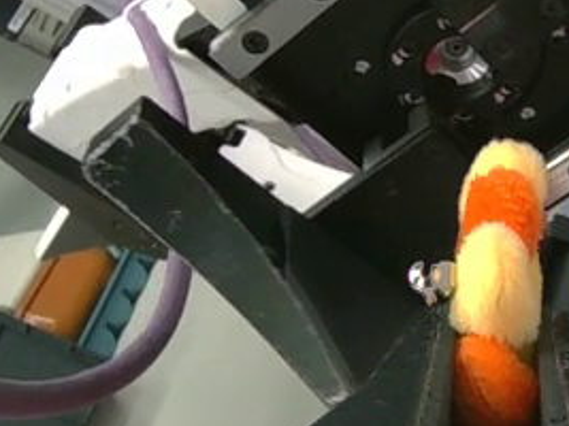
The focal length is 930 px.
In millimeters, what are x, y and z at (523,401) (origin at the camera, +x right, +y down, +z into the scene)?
(30, 24, 114)

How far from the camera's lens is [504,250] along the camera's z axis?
123mm

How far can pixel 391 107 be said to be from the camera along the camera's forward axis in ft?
0.731

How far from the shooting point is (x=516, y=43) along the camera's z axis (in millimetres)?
202

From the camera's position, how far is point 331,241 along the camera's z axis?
22.7cm

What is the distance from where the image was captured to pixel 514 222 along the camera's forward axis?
5.13 inches

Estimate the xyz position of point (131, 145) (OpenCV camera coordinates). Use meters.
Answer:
(-0.031, -0.014, 0.212)

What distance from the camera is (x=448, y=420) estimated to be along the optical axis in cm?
10.4

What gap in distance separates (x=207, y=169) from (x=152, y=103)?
0.018 meters

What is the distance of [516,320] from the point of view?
119mm

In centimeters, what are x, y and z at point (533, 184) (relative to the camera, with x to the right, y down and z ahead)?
(3.9, -0.5, 14.0)

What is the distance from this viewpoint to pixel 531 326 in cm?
12.0

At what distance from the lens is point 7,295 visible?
8.714 feet
